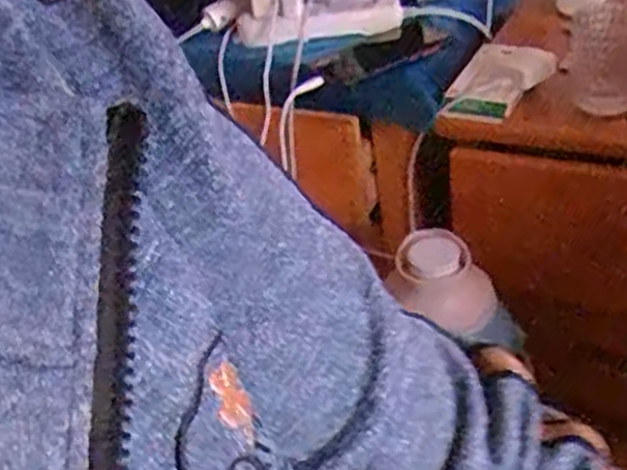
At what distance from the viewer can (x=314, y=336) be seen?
0.816 ft

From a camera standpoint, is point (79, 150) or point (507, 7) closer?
point (79, 150)

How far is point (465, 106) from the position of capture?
834mm

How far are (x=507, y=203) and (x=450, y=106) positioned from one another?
118 mm

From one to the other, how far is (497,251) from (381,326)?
620 millimetres

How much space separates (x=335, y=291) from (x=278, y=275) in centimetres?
2.4

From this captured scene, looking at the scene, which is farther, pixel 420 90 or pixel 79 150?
pixel 420 90

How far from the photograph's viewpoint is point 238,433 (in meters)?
0.21

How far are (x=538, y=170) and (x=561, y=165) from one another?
0.079 feet

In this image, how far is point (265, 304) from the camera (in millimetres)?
240

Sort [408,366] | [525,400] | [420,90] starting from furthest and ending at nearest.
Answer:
[420,90]
[525,400]
[408,366]

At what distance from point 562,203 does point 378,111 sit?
0.772 ft

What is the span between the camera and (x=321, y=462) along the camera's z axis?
9.97 inches

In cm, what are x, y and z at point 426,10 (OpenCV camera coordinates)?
(13.5, -26.7, 94.8)

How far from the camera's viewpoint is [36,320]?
165 mm

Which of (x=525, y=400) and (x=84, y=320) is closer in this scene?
(x=84, y=320)

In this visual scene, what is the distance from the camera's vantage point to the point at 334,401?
0.25 metres

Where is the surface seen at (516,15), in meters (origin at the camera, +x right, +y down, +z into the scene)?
(0.274, -0.296, 1.072)

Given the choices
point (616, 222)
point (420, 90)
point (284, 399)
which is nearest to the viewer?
point (284, 399)

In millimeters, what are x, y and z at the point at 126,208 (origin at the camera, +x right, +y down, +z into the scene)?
(-42, -6, 175)

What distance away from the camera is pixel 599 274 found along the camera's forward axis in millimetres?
809

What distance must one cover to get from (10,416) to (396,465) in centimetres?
14.5

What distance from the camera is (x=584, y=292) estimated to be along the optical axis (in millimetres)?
821
